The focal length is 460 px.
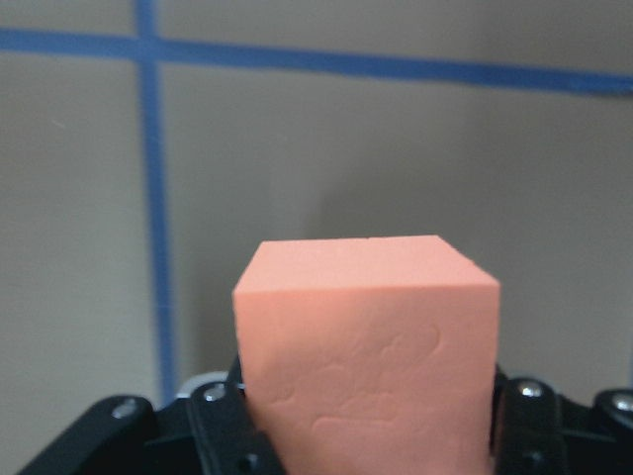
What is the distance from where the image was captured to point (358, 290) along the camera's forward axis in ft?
0.356

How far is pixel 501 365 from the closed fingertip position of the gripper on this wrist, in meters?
0.112

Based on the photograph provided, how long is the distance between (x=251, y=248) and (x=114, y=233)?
6.7 centimetres

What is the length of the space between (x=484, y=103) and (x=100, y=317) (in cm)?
21.4

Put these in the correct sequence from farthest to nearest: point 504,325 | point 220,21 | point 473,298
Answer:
point 504,325 > point 220,21 > point 473,298

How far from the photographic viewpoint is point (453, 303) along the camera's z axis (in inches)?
4.29

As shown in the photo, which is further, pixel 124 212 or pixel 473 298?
pixel 124 212

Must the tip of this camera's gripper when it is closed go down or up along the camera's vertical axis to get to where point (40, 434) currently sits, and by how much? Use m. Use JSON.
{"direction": "down", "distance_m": 0.066}

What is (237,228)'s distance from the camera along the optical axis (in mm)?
225

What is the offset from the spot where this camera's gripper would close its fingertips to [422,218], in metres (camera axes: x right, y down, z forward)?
(0.036, -0.047, 0.064)

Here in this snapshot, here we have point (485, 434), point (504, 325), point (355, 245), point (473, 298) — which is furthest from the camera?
point (504, 325)

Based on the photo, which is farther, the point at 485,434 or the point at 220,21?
the point at 220,21

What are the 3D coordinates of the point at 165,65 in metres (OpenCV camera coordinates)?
(-0.073, -0.078, 0.213)

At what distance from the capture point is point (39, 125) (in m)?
0.217

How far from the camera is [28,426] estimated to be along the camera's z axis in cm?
24.1

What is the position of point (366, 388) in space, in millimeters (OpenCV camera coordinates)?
(10, 37, 113)

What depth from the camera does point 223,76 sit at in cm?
21.4

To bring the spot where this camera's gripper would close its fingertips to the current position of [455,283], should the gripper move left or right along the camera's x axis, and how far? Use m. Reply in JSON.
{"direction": "right", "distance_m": 0.019}

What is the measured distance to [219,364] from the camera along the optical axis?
235 mm

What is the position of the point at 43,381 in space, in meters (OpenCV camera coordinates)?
(-0.145, 0.075, 0.237)

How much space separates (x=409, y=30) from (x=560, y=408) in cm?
17.2

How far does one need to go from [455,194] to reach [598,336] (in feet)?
0.341

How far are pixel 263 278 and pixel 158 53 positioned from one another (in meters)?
0.147

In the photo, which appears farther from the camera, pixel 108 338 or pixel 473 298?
pixel 108 338

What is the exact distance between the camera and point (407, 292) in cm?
10.9

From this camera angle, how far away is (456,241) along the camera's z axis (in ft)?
0.738
